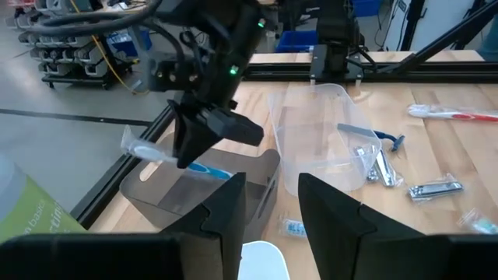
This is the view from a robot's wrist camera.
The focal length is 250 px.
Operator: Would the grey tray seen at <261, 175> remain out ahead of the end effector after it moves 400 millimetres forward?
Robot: No.
